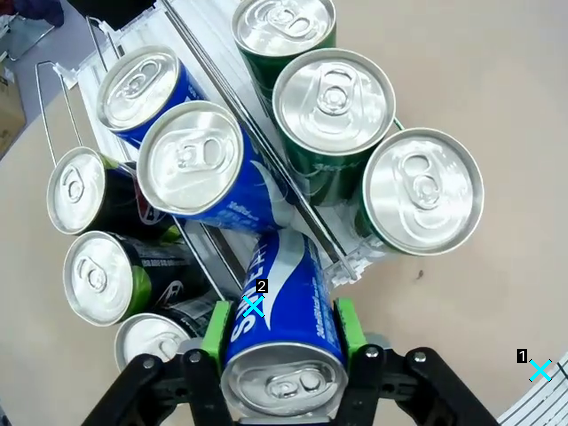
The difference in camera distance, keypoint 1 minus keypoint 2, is 10 cm.
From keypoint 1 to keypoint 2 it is 32 cm.
